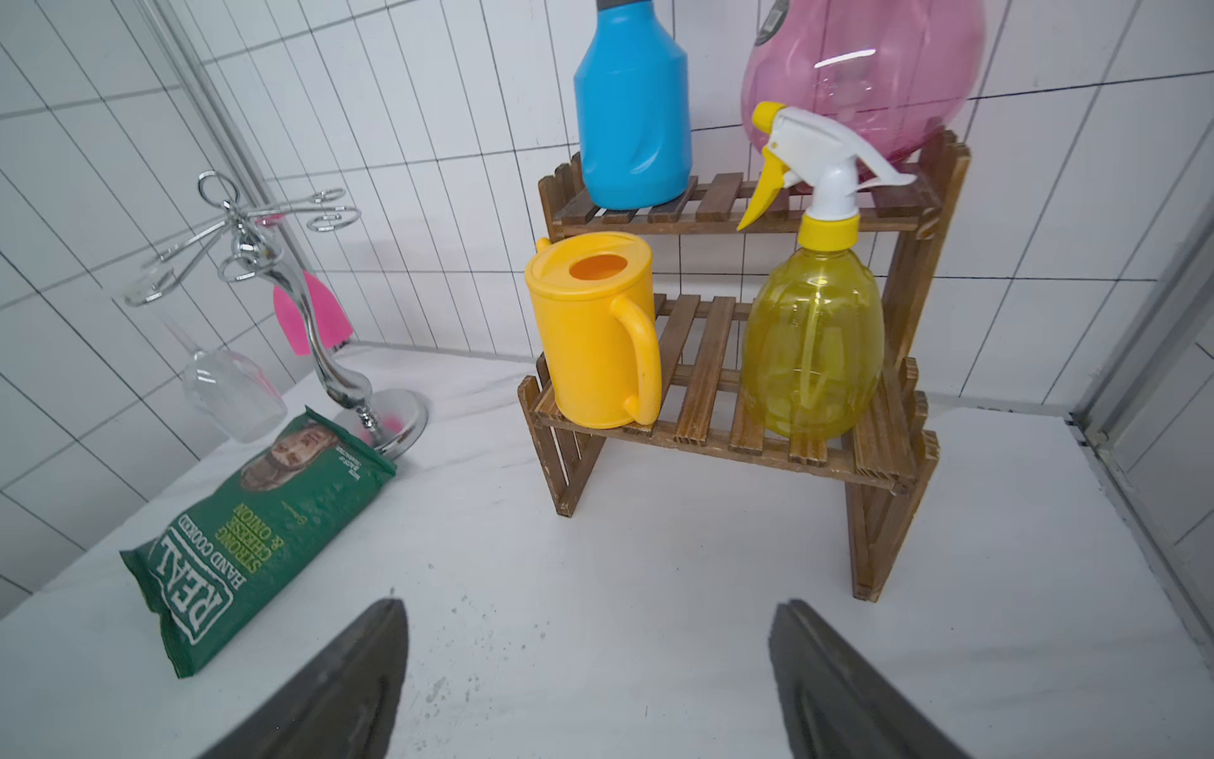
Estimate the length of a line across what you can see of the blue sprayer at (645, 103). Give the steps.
Real span ≈ 8.8 cm
Edge pixels: (577, 107), (688, 101)
Span in the image = √((688 - 577)² + (107 - 101)²) = 111 px
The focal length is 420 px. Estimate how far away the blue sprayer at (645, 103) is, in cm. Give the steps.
Distance from the camera = focal length × real span / span in the image = 420 × 8.8 / 111 = 33.3 cm
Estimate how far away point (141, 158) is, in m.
0.63
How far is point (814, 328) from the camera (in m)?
0.27
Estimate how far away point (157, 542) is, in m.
0.48
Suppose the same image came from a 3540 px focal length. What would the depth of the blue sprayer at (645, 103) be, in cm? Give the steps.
Distance from the camera = focal length × real span / span in the image = 3540 × 8.8 / 111 = 280.6 cm
